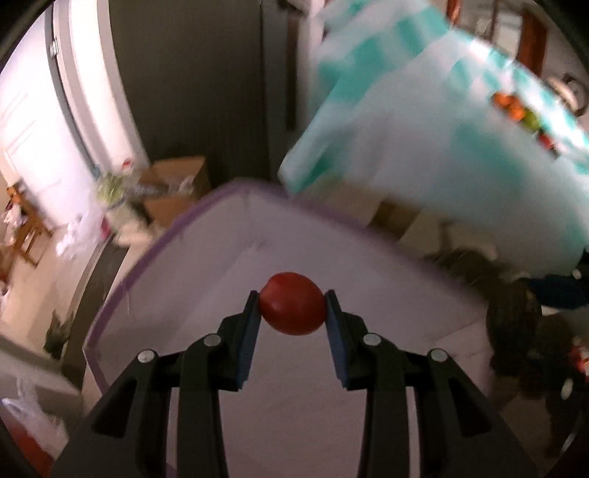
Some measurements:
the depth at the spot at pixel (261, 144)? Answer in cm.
78.5 centimetres
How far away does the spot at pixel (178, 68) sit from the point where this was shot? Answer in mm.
508 millimetres
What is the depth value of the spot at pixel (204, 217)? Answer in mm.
230 millimetres
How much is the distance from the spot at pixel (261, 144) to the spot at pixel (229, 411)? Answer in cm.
81.2 centimetres
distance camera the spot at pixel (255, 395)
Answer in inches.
8.4 inches
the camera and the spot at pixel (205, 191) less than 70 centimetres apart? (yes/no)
No
